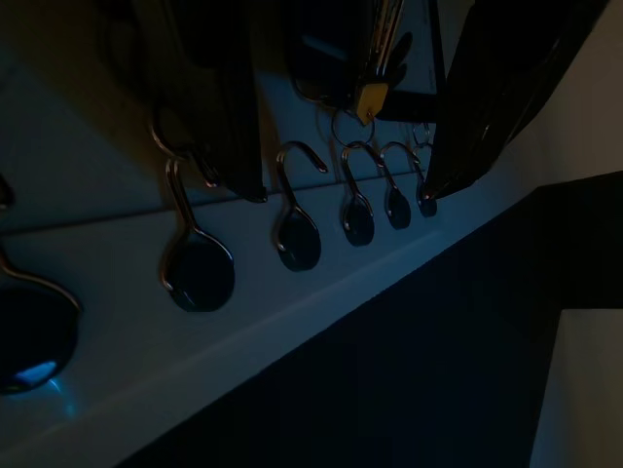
Between the surface at [162, 147] and the surface at [297, 149], the lens is nearest to the surface at [162, 147].
As for the surface at [57, 122] and the surface at [188, 140], the farther away is the surface at [188, 140].
From the viewpoint of this photo, the surface at [212, 157] is 9 cm away.
Measured from the camera, the surface at [117, 111] is 9 cm away.
The range from the camera to the surface at [94, 59] is 9 cm.
The real-world distance between the surface at [162, 147] and the surface at [212, 157] is approximately 2 cm.
